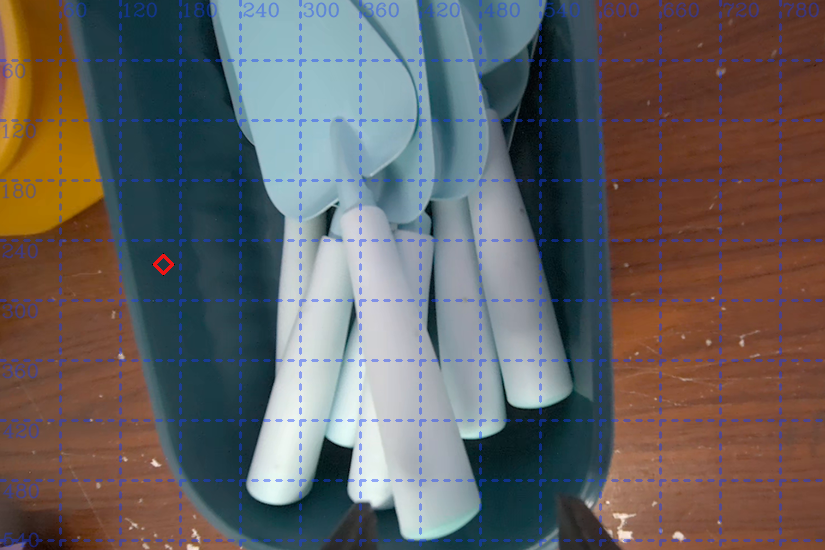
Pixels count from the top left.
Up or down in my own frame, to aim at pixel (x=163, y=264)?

up

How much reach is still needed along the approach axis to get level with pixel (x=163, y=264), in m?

about 0.071 meters

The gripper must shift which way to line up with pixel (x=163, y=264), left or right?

left

